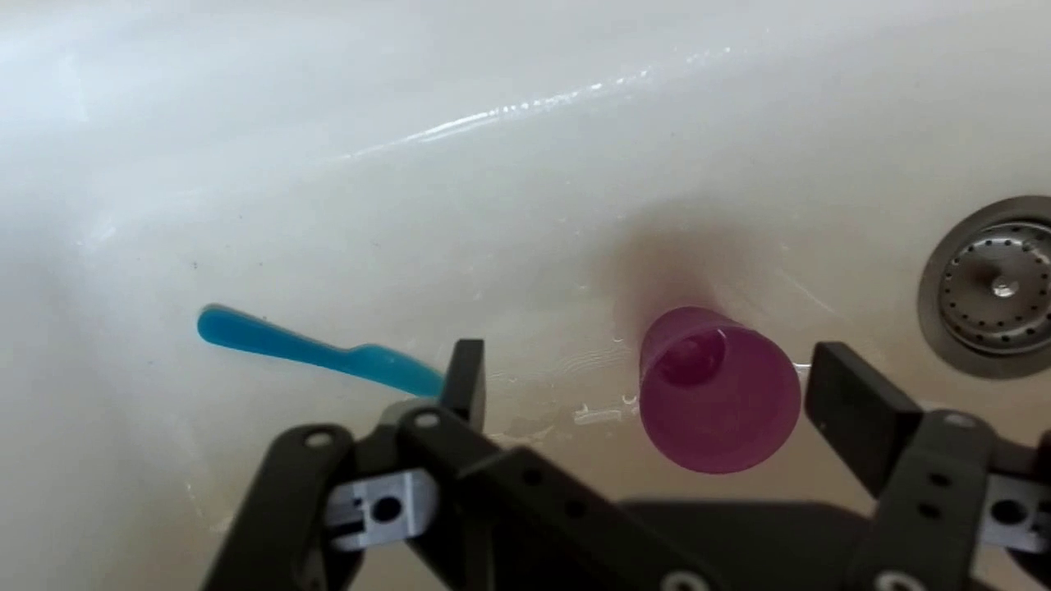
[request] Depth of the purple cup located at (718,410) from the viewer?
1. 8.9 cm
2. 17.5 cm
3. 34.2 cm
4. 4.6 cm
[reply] 3
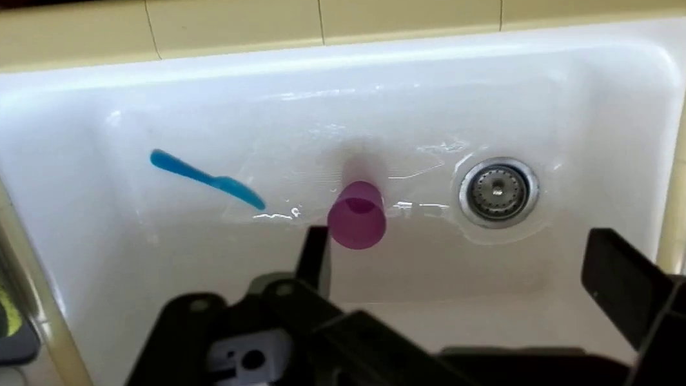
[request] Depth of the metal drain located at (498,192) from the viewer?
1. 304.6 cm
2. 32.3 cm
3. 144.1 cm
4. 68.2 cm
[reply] 4
